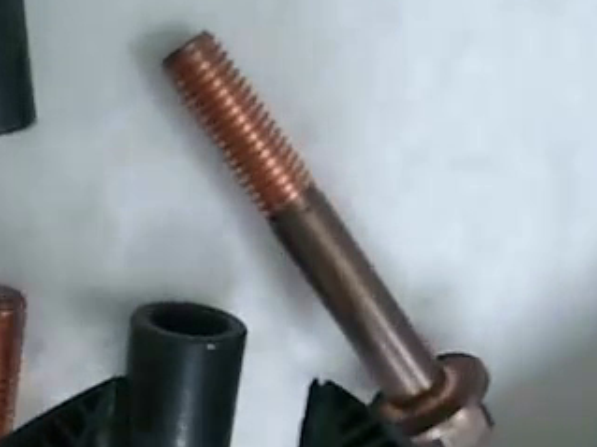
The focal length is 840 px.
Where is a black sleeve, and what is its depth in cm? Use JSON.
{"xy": [180, 419], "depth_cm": 12.2}
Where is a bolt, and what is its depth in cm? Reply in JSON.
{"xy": [322, 238], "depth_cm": 12.2}
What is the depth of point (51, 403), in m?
0.137
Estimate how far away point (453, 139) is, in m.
0.130
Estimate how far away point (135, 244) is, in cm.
13.1
